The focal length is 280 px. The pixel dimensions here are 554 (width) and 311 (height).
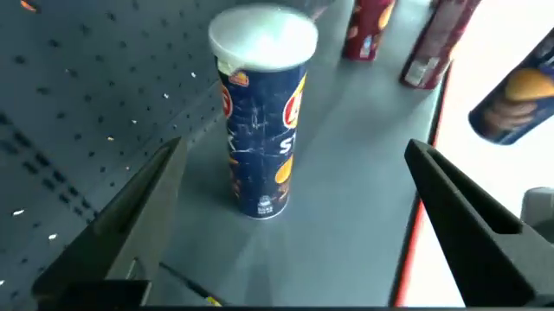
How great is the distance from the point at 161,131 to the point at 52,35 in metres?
0.15

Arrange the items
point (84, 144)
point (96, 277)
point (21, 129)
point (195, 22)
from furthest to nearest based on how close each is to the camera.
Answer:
point (195, 22) → point (84, 144) → point (21, 129) → point (96, 277)

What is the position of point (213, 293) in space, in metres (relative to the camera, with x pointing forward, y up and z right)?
(0.270, -0.123, -0.059)

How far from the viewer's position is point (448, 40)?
42.0 centimetres

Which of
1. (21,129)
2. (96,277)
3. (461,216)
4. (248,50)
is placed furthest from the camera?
(21,129)

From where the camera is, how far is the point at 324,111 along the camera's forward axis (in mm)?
444

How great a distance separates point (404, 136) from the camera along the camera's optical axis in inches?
16.31

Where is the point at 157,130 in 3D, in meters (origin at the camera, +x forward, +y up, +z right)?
(0.337, 0.038, -0.140)

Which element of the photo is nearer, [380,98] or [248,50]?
[248,50]

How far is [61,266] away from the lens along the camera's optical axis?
0.228 ft

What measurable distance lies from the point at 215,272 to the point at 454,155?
0.35 metres

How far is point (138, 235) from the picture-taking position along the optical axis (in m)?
0.08

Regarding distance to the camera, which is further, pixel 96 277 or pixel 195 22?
pixel 195 22

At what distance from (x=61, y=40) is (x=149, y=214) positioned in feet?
0.66

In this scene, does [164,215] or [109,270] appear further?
[164,215]

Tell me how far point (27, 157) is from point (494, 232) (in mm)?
289

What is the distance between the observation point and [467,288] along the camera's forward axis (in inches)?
3.49

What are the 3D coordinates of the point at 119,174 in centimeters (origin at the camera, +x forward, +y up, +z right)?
(30.7, -1.3, -16.8)

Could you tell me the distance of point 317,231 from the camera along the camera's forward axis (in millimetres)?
313

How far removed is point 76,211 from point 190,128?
0.17m

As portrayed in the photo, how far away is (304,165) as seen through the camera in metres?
0.37

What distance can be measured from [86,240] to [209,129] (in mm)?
345

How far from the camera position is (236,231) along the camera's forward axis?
1.019 ft
